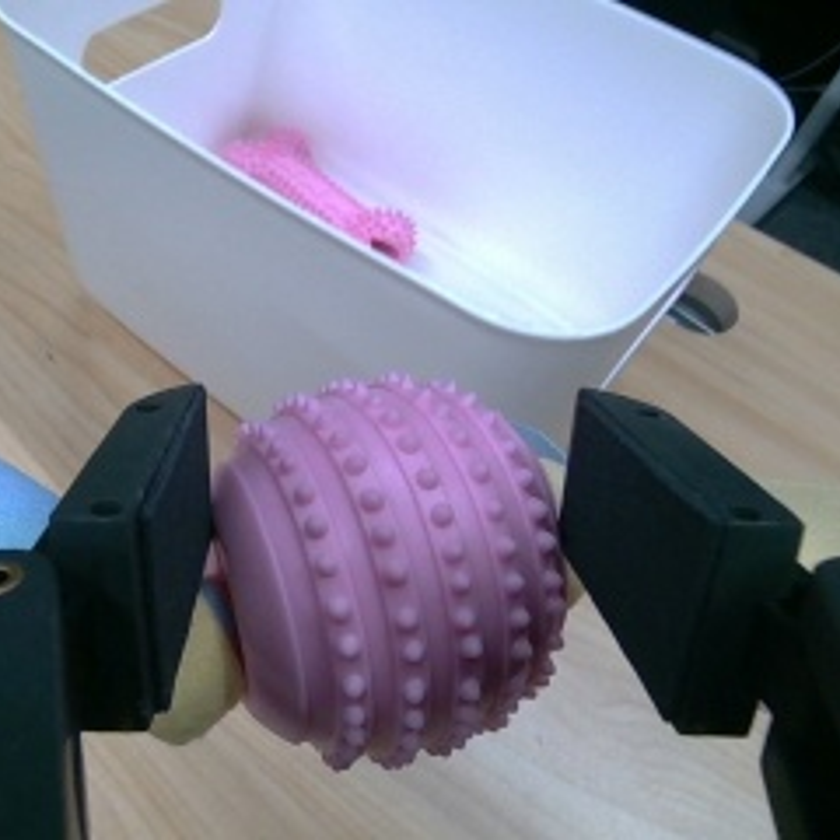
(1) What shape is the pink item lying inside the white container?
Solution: Like a bone
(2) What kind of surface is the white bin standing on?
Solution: It is standing on a light wood-grain surface.
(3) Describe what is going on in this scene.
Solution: Two dark gripper fingers are positioned on either side of a pinkish-purple ball covered in small bumps. Behind it is a white open-topped bin with a spiky pink toy inside. Parts of blue and yellowish objects can be seen near the gripper.
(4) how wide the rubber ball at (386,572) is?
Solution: That'd be about 4.3 cm.
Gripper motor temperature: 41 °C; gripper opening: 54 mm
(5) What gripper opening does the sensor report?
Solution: 54 mm
